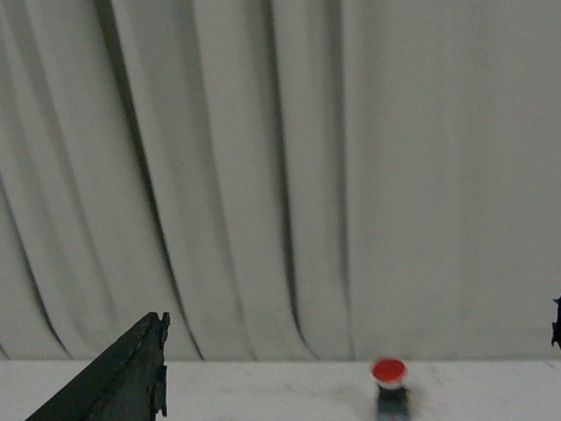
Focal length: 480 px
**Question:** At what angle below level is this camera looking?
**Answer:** 18°.

